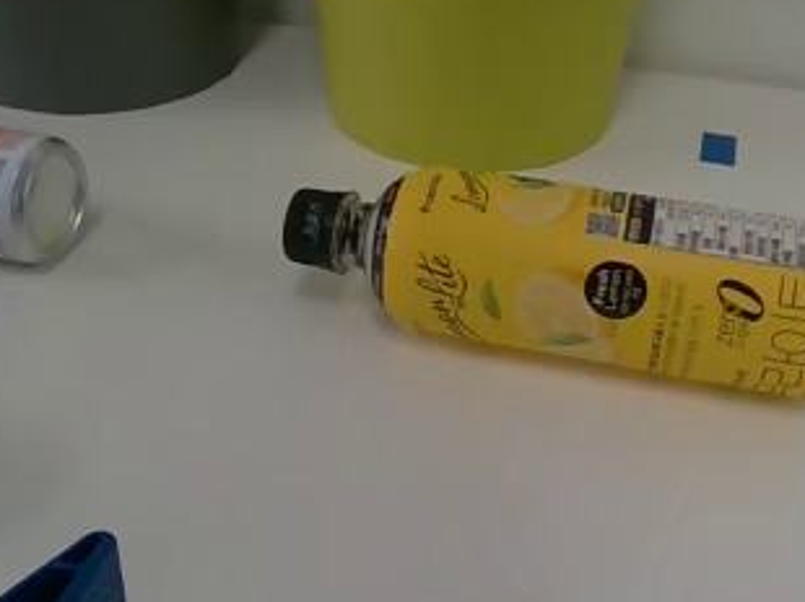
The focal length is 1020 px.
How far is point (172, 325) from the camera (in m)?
0.393
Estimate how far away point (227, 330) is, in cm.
39.4
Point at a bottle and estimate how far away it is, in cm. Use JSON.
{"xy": [580, 273], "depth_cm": 35.3}
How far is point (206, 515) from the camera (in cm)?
31.4
